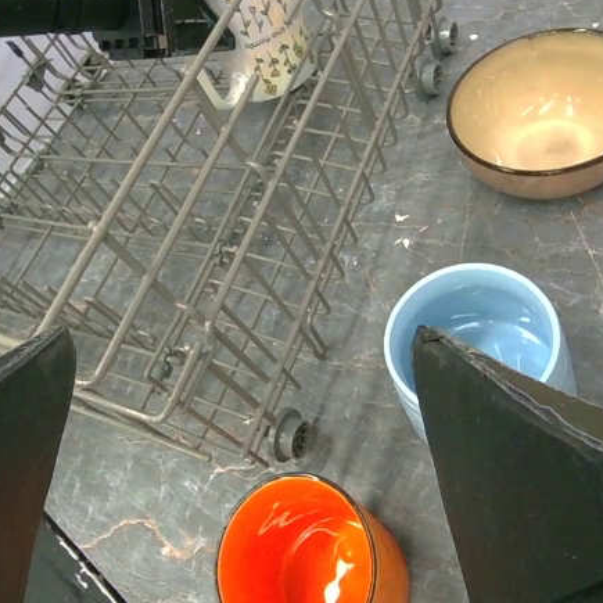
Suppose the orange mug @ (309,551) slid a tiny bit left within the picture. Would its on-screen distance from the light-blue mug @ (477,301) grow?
Yes
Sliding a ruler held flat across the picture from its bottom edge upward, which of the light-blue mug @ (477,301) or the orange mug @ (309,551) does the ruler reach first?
The orange mug
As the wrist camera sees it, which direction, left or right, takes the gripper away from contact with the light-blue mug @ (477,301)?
Left
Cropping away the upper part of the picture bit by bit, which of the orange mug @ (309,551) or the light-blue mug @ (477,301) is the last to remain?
The orange mug
